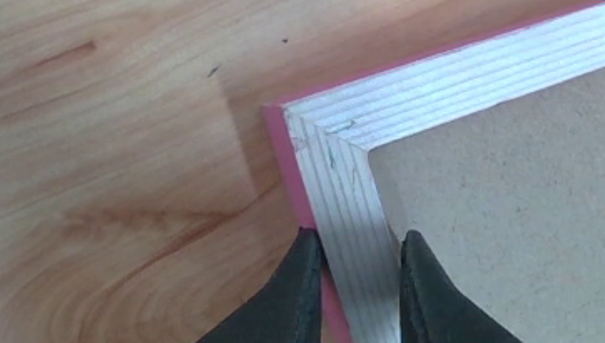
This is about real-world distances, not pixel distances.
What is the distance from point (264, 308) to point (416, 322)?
0.021m

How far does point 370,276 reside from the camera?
5.98 inches

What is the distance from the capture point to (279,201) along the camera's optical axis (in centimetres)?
15.8

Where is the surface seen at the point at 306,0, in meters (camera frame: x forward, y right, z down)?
(0.155, 0.001, -0.037)

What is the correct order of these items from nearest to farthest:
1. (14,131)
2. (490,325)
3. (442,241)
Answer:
1. (490,325)
2. (14,131)
3. (442,241)

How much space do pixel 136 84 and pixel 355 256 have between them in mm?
57

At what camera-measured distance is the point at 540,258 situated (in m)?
0.172

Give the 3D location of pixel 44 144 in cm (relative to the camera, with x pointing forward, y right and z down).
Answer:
(14.5, -5.0, -0.5)

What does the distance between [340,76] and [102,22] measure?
0.050m

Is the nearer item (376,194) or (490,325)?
(490,325)

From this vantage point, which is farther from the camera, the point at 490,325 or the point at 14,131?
the point at 14,131

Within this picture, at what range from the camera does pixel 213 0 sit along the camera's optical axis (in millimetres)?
150

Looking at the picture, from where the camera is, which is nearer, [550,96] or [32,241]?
[32,241]

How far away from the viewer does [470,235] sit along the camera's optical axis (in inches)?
6.57

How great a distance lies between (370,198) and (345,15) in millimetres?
41

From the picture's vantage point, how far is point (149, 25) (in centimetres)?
14.8

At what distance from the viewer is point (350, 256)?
0.492 feet

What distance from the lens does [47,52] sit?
144 mm

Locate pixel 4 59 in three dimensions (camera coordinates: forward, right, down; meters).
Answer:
(0.142, -0.056, -0.021)

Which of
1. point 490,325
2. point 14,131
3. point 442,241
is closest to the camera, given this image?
point 490,325

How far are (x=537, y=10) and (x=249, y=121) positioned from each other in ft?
0.247

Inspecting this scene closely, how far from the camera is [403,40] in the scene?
16.2 centimetres
